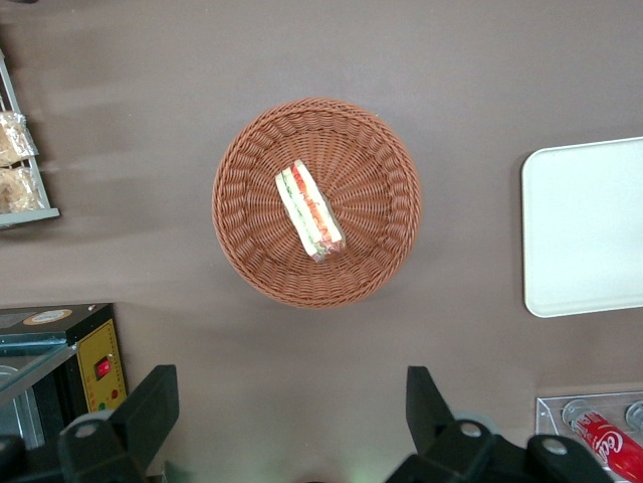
Operator: What's the distance from my viewpoint to point column 32, row 331?
(a) 530 mm (b) 1002 mm
Robot: a
Operator: I wonder if point column 400, row 147 is further away from the camera than point column 263, row 424.
(a) No (b) Yes
Robot: a
Operator: What's nearer the camera in this picture, point column 194, row 63 or point column 25, row 362?
(a) point column 194, row 63 (b) point column 25, row 362
Robot: b
Operator: So how far away from us is point column 570, row 175 in this picture?
(a) 586 mm (b) 412 mm (c) 832 mm (d) 1183 mm
Robot: a
Operator: how far away is point column 497, row 255 from the camera in this shot
(a) 349 mm (b) 613 mm (c) 198 mm
Robot: b
Operator: How far does point column 497, row 255 sit from point column 263, row 424?
(a) 484 mm (b) 824 mm
Robot: a
Operator: distance point column 32, row 331 and point column 25, row 362
(a) 55 mm (b) 29 mm
Robot: a
Operator: How much is the distance from point column 400, row 147 to point column 194, row 63?
(a) 1409 mm (b) 154 mm (c) 674 mm (d) 322 mm
Robot: d
